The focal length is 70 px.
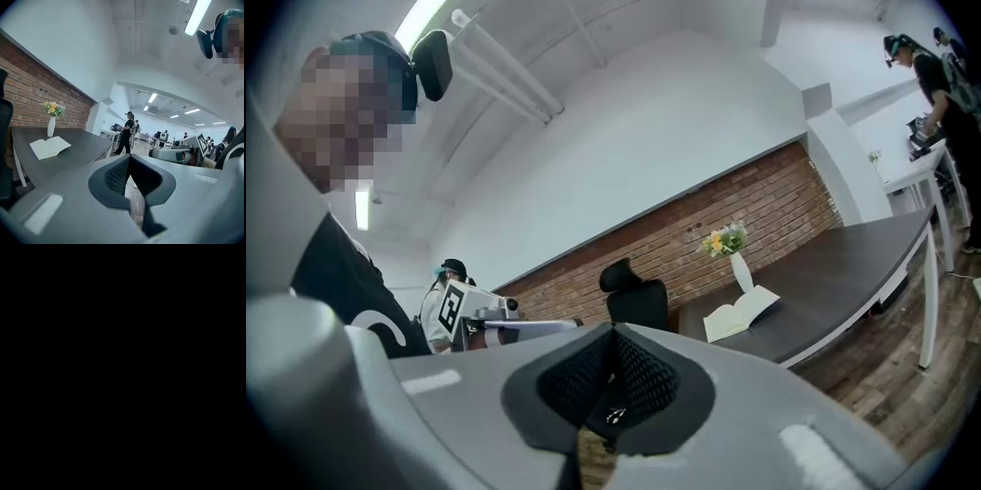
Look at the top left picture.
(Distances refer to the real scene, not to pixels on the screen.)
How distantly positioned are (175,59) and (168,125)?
4.044m

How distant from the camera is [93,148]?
77.0 cm

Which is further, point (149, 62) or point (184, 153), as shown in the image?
point (149, 62)

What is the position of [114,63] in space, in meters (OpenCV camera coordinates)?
(-0.234, -1.513, 1.561)

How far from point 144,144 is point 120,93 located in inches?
143.97

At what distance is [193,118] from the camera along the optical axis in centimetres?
355.2

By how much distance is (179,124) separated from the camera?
4247mm

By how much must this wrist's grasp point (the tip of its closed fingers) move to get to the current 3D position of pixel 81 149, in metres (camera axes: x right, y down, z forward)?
(-0.414, 0.212, 0.534)

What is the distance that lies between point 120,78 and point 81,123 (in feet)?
4.646

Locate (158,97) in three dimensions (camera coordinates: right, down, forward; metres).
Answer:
(1.950, -1.313, 3.493)

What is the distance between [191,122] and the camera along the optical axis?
379.3cm

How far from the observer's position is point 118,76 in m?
1.706

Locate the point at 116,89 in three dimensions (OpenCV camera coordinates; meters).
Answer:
(-0.165, -0.852, 1.795)

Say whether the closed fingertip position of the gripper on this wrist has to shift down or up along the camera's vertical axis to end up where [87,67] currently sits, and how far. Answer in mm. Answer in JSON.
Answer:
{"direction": "up", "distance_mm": 909}

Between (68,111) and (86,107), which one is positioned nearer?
(68,111)

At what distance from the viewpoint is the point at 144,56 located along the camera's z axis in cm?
161.0

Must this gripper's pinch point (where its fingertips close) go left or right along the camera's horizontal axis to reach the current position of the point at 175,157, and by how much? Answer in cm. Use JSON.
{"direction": "right", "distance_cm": 9.5}

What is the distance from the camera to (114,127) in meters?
3.497

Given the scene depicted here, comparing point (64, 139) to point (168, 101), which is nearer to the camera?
point (64, 139)

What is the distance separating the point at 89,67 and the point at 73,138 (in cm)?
108.2

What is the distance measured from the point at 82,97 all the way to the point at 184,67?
9.382 feet

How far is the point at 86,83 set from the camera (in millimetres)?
1062

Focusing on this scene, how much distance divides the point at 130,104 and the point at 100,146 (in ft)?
15.247

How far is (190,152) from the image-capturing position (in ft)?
0.429

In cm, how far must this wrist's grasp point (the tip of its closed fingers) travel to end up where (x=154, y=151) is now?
6.0

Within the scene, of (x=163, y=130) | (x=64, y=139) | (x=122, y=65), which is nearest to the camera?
(x=64, y=139)

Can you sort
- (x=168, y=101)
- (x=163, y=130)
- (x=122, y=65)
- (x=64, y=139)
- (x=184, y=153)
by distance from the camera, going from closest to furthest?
(x=184, y=153)
(x=64, y=139)
(x=122, y=65)
(x=168, y=101)
(x=163, y=130)
